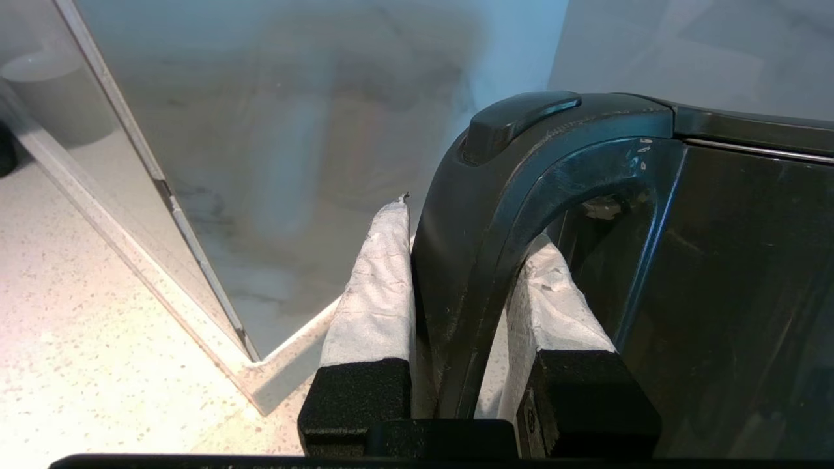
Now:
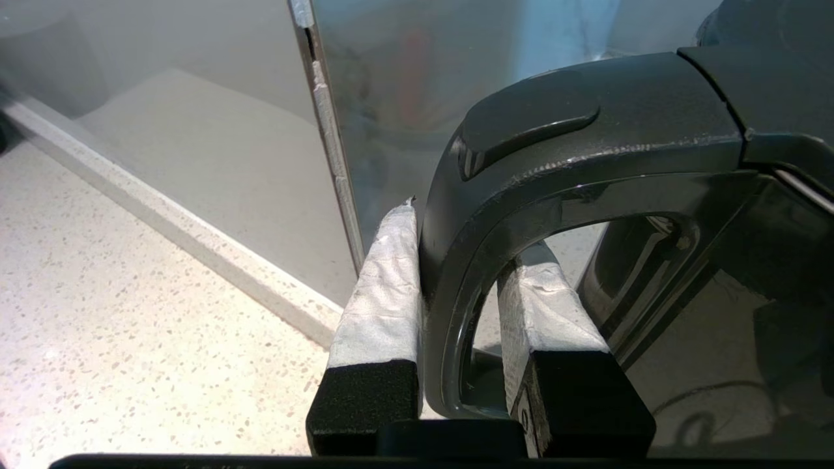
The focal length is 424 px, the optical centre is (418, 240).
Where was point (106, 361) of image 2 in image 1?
[51, 365]
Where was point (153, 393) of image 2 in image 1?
[82, 396]
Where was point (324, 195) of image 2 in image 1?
[197, 271]
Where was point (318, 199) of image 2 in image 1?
[196, 272]
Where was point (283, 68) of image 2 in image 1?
[154, 196]
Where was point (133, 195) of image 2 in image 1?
[102, 227]
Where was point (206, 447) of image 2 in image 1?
[111, 445]
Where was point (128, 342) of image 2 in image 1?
[72, 351]
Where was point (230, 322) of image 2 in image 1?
[158, 344]
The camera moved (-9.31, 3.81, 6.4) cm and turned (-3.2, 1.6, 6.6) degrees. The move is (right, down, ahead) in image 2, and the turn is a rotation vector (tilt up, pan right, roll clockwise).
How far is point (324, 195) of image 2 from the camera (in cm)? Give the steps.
Same point in image 1: (197, 271)
Lens distortion: small
Without the rotation = (197, 271) rotated by (3.2, -1.6, -6.6) degrees = (186, 274)
Shift in x = 186 − 324 = -138 px
Pixels from centre = 186 − 418 = -232 px
Depth = (focal length × move right − pixels from centre × move ahead) / shift = (424 × (-9.31) − (-232) × 6.4) / (-138) = (-3947.44 − (-1484.8)) / (-138) = -2462.64 / (-138) = 17.8 cm
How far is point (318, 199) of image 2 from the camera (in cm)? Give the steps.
Same point in image 1: (196, 272)
Lens distortion: small
Without the rotation = (196, 272) rotated by (3.2, -1.6, -6.6) degrees = (186, 275)
Shift in x = 186 − 318 = -132 px
Pixels from centre = 186 − 418 = -232 px
Depth = (focal length × move right − pixels from centre × move ahead) / shift = (424 × (-9.31) − (-232) × 6.4) / (-132) = (-3947.44 − (-1484.8)) / (-132) = -2462.64 / (-132) = 18.7 cm
